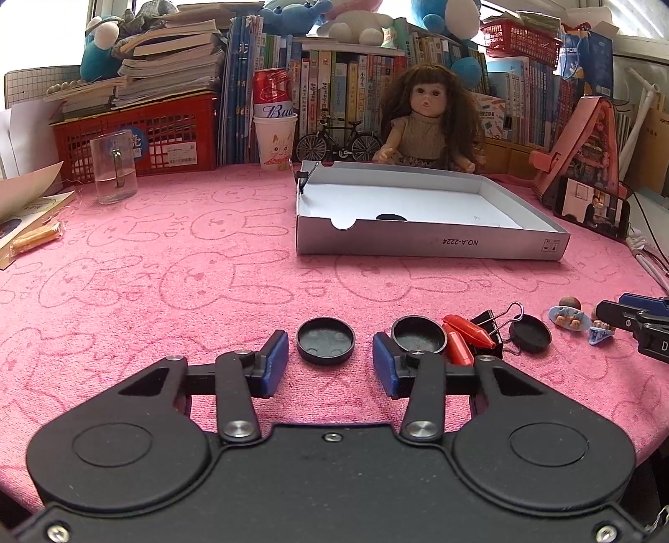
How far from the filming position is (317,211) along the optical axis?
34.7 centimetres

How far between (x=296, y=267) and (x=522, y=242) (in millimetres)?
224

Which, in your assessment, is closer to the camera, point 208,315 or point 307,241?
point 208,315

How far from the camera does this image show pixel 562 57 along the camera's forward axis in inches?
21.80

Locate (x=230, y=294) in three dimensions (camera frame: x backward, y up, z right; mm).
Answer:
(-213, -22, -72)

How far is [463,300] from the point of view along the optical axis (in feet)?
0.729

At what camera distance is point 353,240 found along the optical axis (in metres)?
0.261

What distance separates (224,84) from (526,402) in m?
0.610

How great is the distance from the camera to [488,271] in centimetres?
26.0

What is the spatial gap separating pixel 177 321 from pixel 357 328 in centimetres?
11.7

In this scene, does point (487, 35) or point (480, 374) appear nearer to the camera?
point (480, 374)

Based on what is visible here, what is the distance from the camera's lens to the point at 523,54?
528 mm

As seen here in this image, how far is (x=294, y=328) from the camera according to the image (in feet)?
0.620

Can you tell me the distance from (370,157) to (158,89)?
0.432 metres

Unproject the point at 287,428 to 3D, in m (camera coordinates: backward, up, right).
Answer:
(-0.060, -0.036, -0.010)

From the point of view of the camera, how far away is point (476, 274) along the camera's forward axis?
0.255 m

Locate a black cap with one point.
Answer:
[325,339]

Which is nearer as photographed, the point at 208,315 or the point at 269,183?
the point at 208,315
